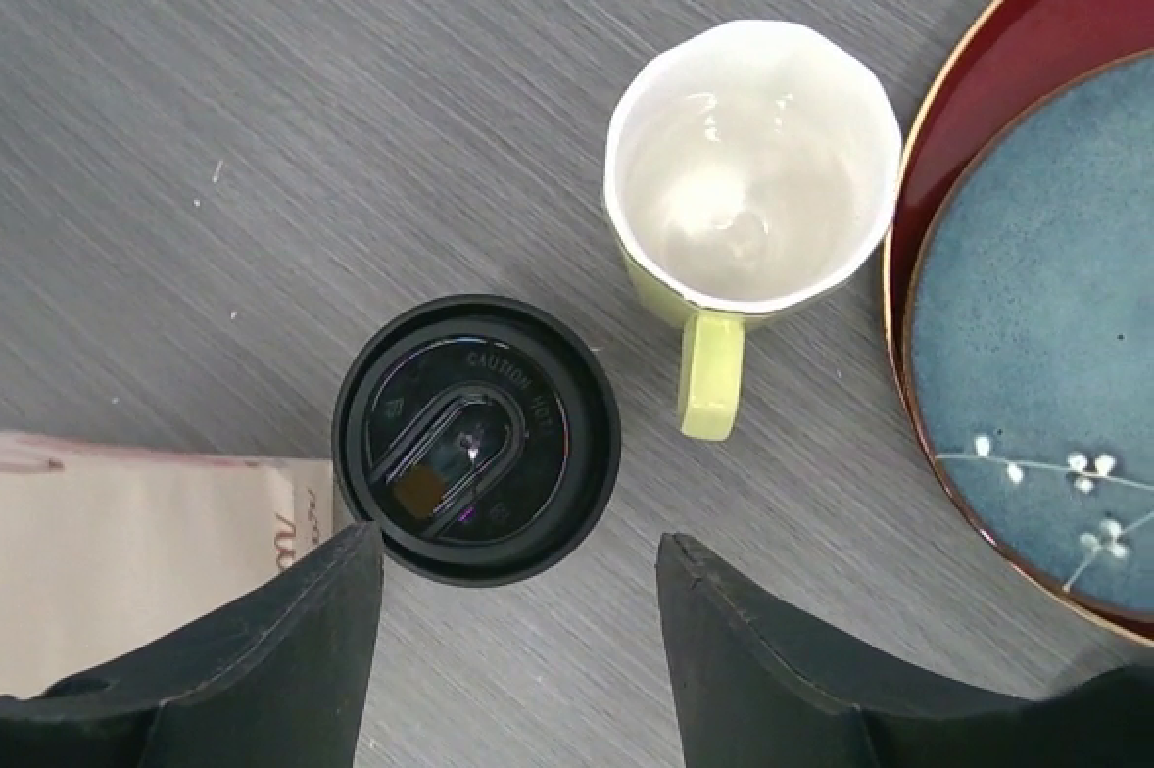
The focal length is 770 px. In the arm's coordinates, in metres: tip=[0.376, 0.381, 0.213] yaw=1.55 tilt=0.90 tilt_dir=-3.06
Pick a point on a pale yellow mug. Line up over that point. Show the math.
Pale yellow mug: pixel (755, 140)
Going straight down, the gripper lands at: (552, 525)
Gap right in the picture ≈ 0.061 m
Gap up in the picture ≈ 0.122 m
Picture right, in the arm's axes = (cos(yaw), sin(yaw)) = (cos(1.55), sin(1.55)) = (0.021, 1.000)
Picture up, in the arm's axes = (-sin(yaw), cos(yaw)) = (-1.000, 0.021)
Move = gap right × picture right + gap up × picture up = 0.061 × (0.021, 1.000) + 0.122 × (-1.000, 0.021) = (-0.121, 0.064) m
Target = tip + move = (0.376, 0.381) + (-0.121, 0.064) = (0.255, 0.445) m
Distance to move = √((-0.121)² + 0.064²) = 0.137 m
Lined up before moving (within 0.02 m)? 0.137 ≥ 0.02, so no
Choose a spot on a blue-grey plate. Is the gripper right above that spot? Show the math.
Blue-grey plate: pixel (1029, 326)
Going straight down, the gripper lands at: (552, 525)
Gap right in the picture ≈ 0.176 m
Gap up in the picture ≈ 0.073 m
Picture right, in the arm's axes = (cos(yaw), sin(yaw)) = (cos(1.55), sin(1.55)) = (0.021, 1.000)
Picture up, in the arm's axes = (-sin(yaw), cos(yaw)) = (-1.000, 0.021)
Move = gap right × picture right + gap up × picture up = 0.176 × (0.021, 1.000) + 0.073 × (-1.000, 0.021) = (-0.069, 0.178) m
Target = tip + move = (0.376, 0.381) + (-0.069, 0.178) = (0.307, 0.559) m
Distance to move = √((-0.069)² + 0.178²) = 0.191 m
Lined up (within 0.02 m)? 0.191 ≥ 0.02, so no
